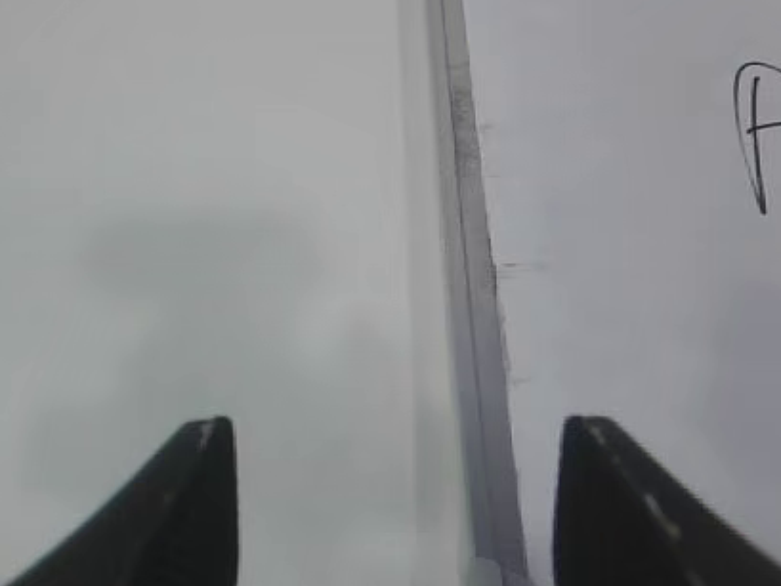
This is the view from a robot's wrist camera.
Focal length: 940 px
Along the gripper's pointing direction, the broken curved stroke lies ahead of the fingertips by 0.32 metres.
Seen from the wrist camera, the broken curved stroke is offset from the fingertips by 0.17 metres right.
